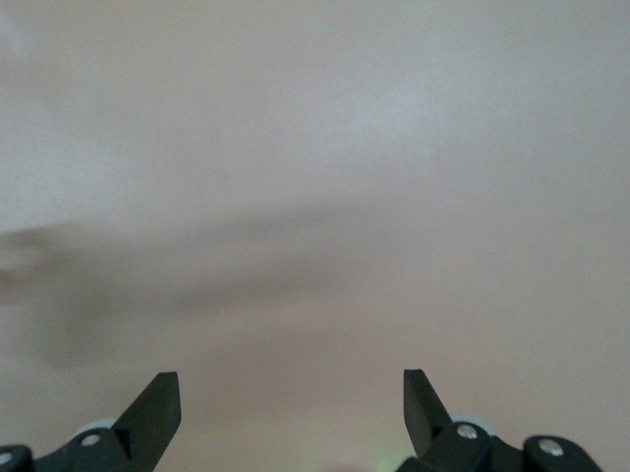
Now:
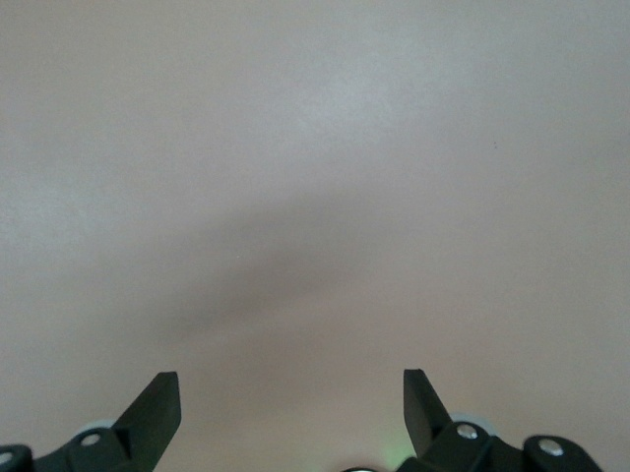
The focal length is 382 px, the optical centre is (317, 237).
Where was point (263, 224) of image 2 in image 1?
[300, 220]
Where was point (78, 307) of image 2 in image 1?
[108, 270]
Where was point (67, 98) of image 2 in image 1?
[135, 69]
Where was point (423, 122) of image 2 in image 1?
[476, 145]
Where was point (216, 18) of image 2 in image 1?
[290, 13]
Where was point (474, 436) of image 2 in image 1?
on the gripper
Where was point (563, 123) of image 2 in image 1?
[619, 168]
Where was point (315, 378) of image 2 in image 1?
[324, 380]
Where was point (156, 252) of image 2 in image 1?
[191, 229]
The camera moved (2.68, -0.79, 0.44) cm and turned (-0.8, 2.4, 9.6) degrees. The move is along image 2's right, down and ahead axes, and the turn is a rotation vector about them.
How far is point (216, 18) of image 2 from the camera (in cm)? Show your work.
Match in image 1: (290, 13)
Lens distortion: small
Without the rotation = (290, 13) rotated by (0.8, -2.4, -9.6) degrees = (236, 14)
Parallax in x = 236 - 216 = 20 px
Pixels from centre = 236 - 317 = -81 px
Depth = (focal length * move right - pixels from centre * move ahead) / parallax = (382 * 2.68 - (-81) * 0.44) / 20 = (1023.76 - (-35.64)) / 20 = 1059.4 / 20 = 53.0 cm
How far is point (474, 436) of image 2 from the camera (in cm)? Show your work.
Match in image 1: it moves with the camera, so can't triangulate
Depth: about 10.2 cm
